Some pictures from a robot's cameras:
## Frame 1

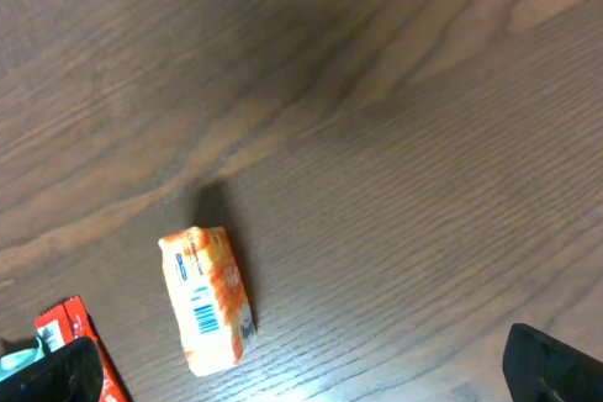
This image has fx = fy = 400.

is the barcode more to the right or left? left
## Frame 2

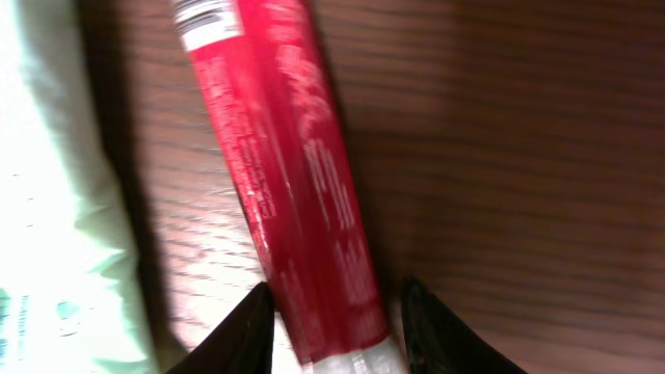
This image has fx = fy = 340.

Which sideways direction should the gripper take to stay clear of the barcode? right
